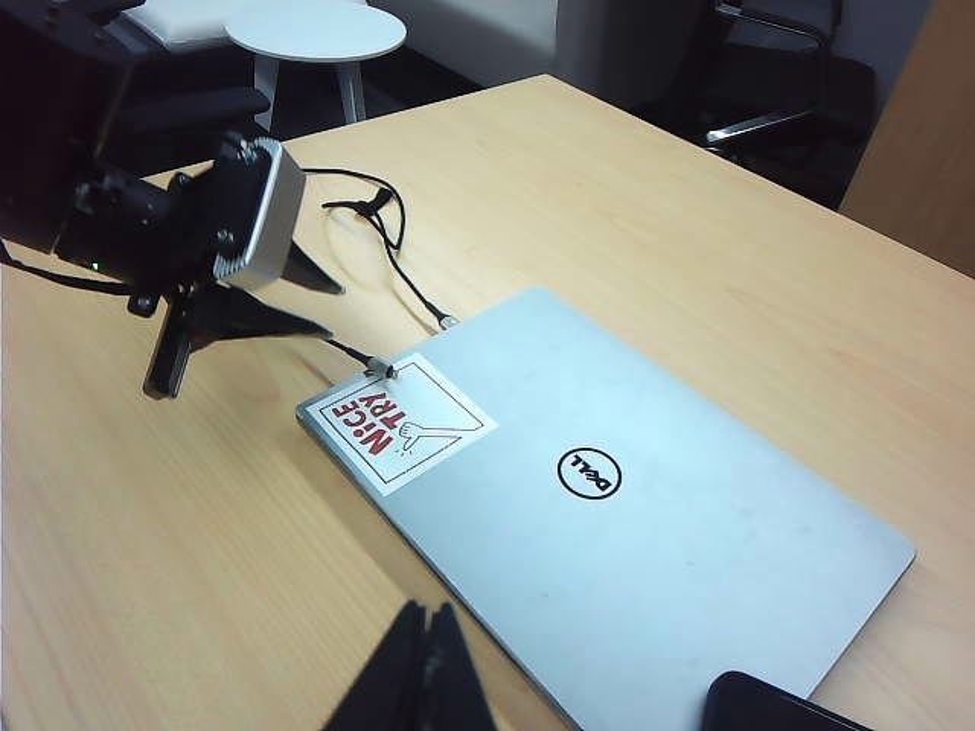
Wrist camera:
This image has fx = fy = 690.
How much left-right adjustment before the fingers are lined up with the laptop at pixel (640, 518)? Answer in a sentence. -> Compared with the fingertips, the laptop at pixel (640, 518) sits off to the side by 8.9 cm to the right.
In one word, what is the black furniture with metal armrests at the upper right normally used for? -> Sitting
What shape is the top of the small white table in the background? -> The top of the small white table is round.
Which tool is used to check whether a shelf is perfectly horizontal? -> A spirit level
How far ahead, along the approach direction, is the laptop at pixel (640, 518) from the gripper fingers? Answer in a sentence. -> Looking down the gripper's axis, the fingertips are behind the laptop at pixel (640, 518) by 24.1 cm.
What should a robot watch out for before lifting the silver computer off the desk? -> It should watch out for the cables at the computer's edge and unplug any that are connected before lifting it.
